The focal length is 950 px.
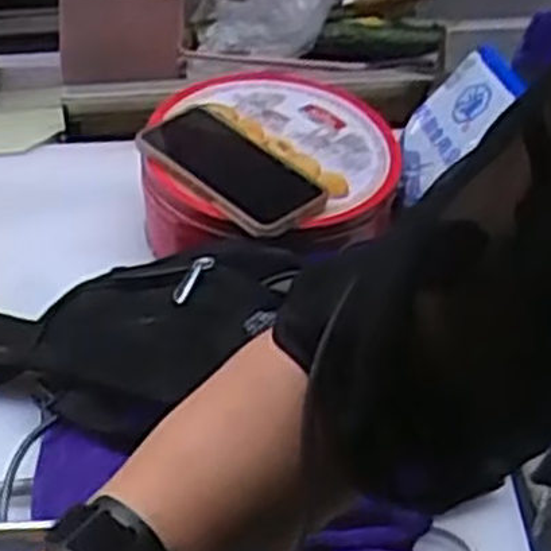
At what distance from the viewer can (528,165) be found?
336 mm

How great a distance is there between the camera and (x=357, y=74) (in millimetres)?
1033

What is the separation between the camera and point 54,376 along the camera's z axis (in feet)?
2.401

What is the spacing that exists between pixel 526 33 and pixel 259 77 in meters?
0.252

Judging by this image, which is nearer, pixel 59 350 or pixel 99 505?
pixel 99 505

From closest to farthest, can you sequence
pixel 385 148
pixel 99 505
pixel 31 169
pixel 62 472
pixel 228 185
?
pixel 99 505, pixel 62 472, pixel 228 185, pixel 385 148, pixel 31 169

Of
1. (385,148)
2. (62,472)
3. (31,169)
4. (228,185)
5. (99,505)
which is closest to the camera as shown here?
(99,505)

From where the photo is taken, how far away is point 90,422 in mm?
697

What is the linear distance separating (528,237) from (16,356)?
0.520 metres

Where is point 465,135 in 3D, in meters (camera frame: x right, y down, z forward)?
(0.163, -0.119, 0.891)

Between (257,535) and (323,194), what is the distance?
46.7cm

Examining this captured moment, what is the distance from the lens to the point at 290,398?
413 millimetres

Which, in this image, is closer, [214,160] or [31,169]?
[214,160]

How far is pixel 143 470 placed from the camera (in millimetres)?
392

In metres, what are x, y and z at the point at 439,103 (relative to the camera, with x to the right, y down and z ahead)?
(0.145, -0.152, 0.920)

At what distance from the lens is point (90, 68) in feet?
3.311

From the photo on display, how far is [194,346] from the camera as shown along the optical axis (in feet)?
2.324

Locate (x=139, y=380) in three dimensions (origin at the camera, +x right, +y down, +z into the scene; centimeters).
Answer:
(-10.3, 7.9, 71.3)

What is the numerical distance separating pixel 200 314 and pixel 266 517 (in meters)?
0.324

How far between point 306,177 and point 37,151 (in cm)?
33.3

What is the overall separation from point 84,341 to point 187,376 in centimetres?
9.2

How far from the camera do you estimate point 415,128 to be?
92.5 centimetres

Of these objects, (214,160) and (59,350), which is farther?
(214,160)
